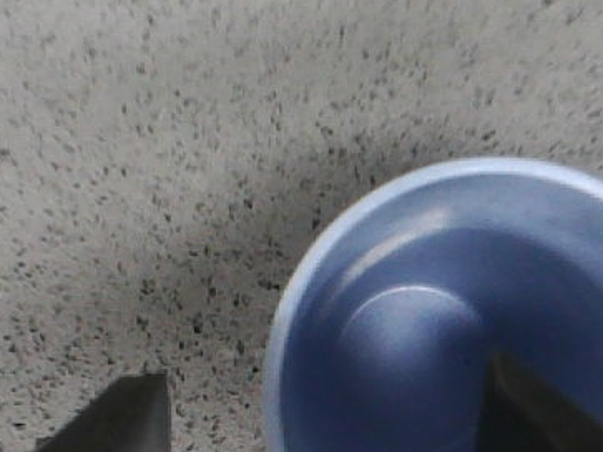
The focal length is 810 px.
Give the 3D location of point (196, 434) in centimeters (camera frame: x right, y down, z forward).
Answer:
(-2.9, 5.9, 23.0)

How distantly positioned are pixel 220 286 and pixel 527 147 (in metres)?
0.10

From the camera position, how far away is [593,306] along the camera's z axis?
0.17 metres

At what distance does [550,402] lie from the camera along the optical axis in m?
0.10

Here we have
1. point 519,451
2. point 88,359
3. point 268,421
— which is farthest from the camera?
point 88,359

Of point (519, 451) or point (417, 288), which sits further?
point (417, 288)

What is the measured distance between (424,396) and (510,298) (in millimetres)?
42

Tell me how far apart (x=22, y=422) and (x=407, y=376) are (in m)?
0.11

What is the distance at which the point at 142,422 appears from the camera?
4.04 inches

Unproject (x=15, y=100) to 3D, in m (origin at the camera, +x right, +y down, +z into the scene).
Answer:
(-0.084, -0.037, 0.244)

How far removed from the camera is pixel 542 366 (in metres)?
0.20

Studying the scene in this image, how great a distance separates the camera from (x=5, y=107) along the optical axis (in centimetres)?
24.4

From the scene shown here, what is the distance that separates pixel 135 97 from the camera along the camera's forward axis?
0.24m

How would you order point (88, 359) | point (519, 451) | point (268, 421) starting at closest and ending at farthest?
point (519, 451) < point (268, 421) < point (88, 359)

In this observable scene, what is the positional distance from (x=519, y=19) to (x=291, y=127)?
0.08 meters

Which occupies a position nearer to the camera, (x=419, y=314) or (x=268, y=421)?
(x=268, y=421)

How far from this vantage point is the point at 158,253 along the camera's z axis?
23.8 cm

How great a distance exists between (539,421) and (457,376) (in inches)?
5.40

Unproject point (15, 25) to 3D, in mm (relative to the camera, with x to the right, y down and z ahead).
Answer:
(-85, -60, 248)

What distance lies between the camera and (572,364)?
0.18 m

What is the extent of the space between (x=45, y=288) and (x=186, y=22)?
3.51 inches

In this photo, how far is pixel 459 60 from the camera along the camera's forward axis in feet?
0.81

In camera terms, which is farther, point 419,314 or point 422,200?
point 419,314
